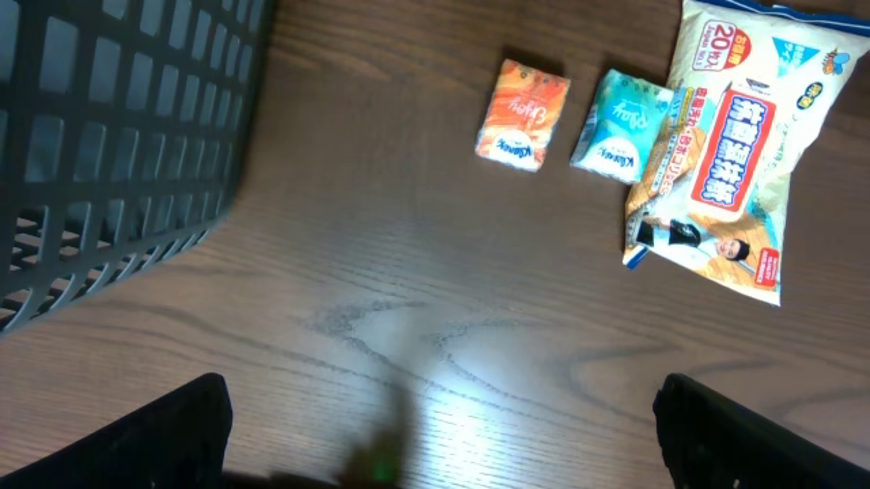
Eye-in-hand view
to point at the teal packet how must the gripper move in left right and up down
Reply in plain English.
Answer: Aligning the claw with the teal packet in the end effector's frame takes 14 cm right and 2 cm up.
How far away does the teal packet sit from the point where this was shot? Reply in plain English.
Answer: The camera sees the teal packet at a depth of 33 cm.
